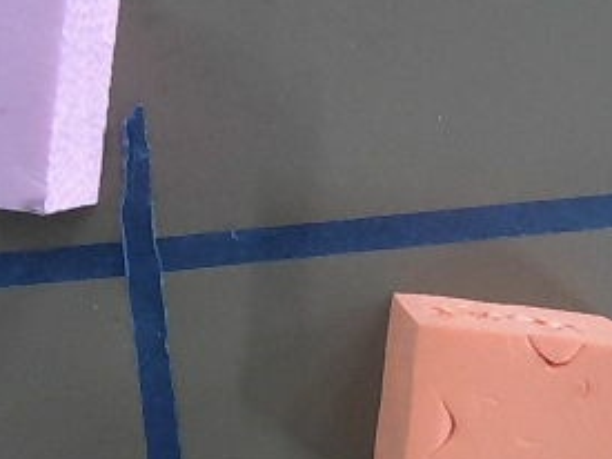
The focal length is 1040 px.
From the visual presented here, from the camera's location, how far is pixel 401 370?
0.846 feet

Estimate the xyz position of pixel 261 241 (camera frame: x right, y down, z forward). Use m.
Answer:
(-0.012, 0.003, 0.292)

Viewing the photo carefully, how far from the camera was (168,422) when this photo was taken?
0.295 m

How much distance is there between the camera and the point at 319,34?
0.289 m

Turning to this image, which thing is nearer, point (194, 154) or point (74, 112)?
point (74, 112)

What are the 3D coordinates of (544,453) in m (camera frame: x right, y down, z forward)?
(0.055, 0.052, 0.236)

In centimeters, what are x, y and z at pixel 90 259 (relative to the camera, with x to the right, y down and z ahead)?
(-5.9, 0.8, 29.2)

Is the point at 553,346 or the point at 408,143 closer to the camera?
the point at 553,346

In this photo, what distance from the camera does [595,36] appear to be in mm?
290

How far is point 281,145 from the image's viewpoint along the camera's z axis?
0.954ft

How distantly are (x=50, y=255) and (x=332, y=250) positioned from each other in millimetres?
78

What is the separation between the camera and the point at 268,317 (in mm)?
294

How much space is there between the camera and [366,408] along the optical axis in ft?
0.971

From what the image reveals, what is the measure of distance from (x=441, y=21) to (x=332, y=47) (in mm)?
31

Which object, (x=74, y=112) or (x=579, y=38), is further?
(x=579, y=38)

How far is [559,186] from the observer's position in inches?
11.53

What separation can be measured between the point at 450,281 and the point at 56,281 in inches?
4.33

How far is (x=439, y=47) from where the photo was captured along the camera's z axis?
0.290 m

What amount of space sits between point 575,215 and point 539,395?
76 mm

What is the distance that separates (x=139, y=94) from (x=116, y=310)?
60 millimetres

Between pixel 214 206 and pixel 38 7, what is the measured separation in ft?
0.266
